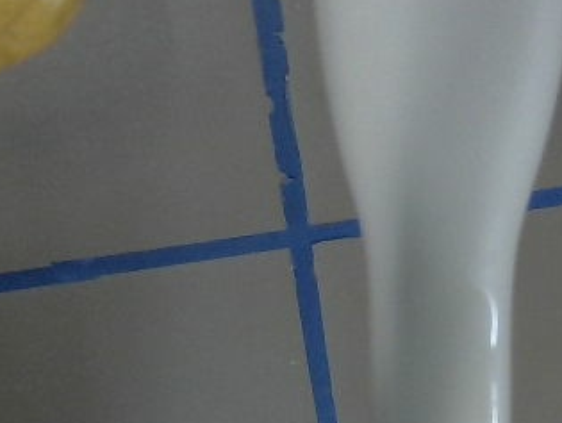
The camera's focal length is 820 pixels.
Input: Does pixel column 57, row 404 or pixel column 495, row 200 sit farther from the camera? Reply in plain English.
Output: That would be pixel column 57, row 404.
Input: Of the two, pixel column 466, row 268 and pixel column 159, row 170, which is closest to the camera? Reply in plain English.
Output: Pixel column 466, row 268 is closer to the camera.
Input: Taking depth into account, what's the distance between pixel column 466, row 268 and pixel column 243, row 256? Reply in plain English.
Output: Around 9.2 inches.
